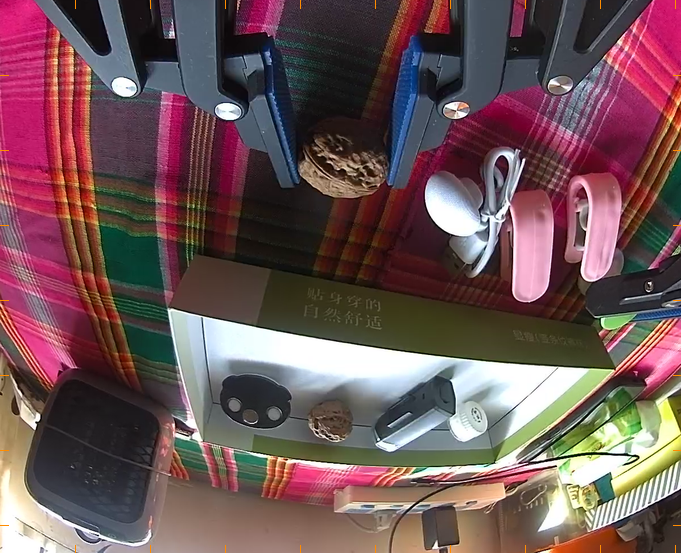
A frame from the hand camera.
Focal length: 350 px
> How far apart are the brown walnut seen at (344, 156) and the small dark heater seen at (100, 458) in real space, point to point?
around 264 mm
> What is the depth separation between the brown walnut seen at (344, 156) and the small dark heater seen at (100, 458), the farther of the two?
around 88 mm
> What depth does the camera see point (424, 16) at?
around 89 mm
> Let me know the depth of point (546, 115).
around 108 mm
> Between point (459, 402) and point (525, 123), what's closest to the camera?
point (525, 123)
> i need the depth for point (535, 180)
around 126 mm
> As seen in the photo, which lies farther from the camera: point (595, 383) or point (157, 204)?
point (595, 383)
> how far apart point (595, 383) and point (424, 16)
around 217 mm
